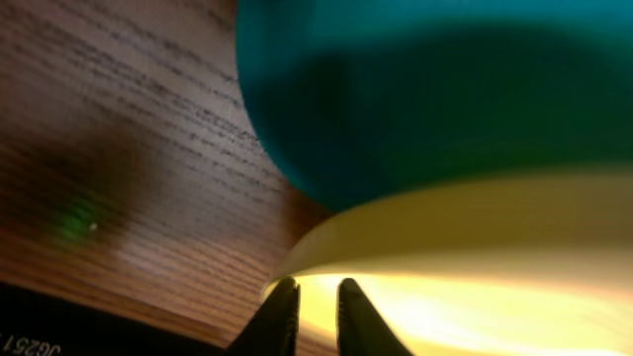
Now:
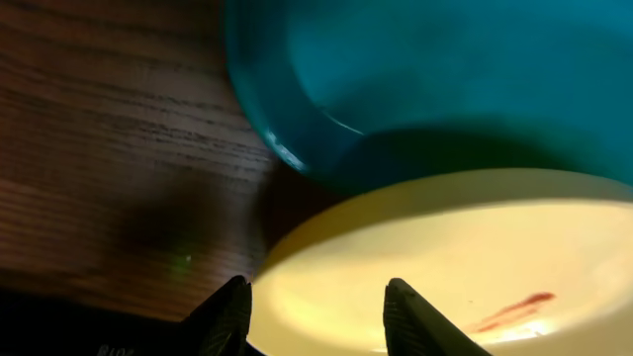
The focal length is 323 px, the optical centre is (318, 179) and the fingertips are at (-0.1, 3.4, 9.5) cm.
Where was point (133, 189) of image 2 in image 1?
[36, 125]
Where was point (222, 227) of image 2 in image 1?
[149, 199]
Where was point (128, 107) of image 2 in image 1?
[63, 14]
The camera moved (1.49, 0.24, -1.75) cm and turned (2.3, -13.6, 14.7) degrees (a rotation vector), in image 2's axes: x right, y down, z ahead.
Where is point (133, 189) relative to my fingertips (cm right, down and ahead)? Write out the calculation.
Same point in image 1: (36, 125)
Lens distortion: small
Corrected for the turn = (36, 125) rotated by (-2.3, 13.6, -14.7) degrees = (147, 198)
Disparity in x = 147 - 133 = 14 px
Pixels from centre = 147 - 318 = -171 px
Depth = (focal length · move right - pixels from centre · move ahead) / disparity = (323 · 1.49 - (-171) · (-1.75)) / 14 = (481.27 - 299.25) / 14 = 182.02 / 14 = 13.0 cm
Right of the camera = (x - centre x) · depth / focal length = (133 - 318) · 13.0 / 323 = -7.4 cm
Down from the camera = (y - centre y) · depth / focal length = (189 - 179) · 13.0 / 323 = 0.4 cm
Offset = (right, down, depth) - fingertips = (-7.4, 0.4, 13.0) - (-0.1, 3.4, 9.5) = (-7.3, -3.0, 3.5) cm
If I closed now, would that point be between the fingertips? no
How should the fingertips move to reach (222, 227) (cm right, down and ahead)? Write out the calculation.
Same point in image 1: (149, 199)
Lens distortion: small
Corrected for the turn = (149, 199) rotated by (-2.3, 13.6, -14.7) degrees = (247, 239)
Disparity in x = 247 - 222 = 25 px
Pixels from centre = 247 - 318 = -71 px
Depth = (focal length · move right - pixels from centre · move ahead) / disparity = (323 · 1.49 - (-71) · (-1.75)) / 25 = (481.27 - 124.25) / 25 = 357.02 / 25 = 14.3 cm
Right of the camera = (x - centre x) · depth / focal length = (222 - 318) · 14.3 / 323 = -4.3 cm
Down from the camera = (y - centre y) · depth / focal length = (227 - 179) · 14.3 / 323 = 2.1 cm
Offset = (right, down, depth) - fingertips = (-4.3, 2.1, 14.3) - (-0.1, 3.4, 9.5) = (-4.2, -1.3, 4.8) cm
If I closed now, would that point be between the fingertips? no
